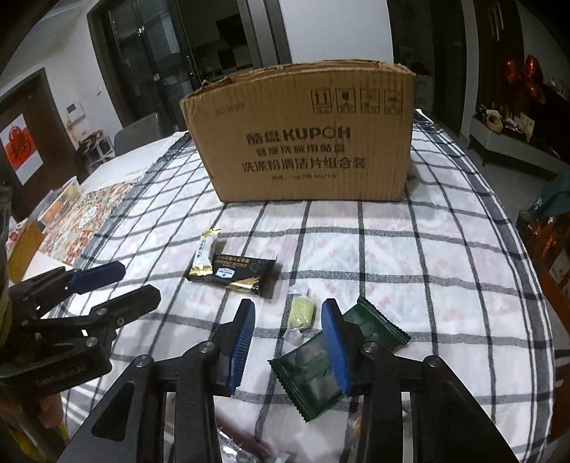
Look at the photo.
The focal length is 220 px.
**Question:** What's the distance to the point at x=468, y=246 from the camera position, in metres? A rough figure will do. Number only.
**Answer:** 0.17

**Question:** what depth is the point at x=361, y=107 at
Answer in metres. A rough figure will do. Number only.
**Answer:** 0.17

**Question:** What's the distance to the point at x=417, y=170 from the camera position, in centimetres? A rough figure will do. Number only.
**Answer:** 28

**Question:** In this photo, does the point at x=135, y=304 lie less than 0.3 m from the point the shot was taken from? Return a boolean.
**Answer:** True

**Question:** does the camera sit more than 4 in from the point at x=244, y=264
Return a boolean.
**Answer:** True

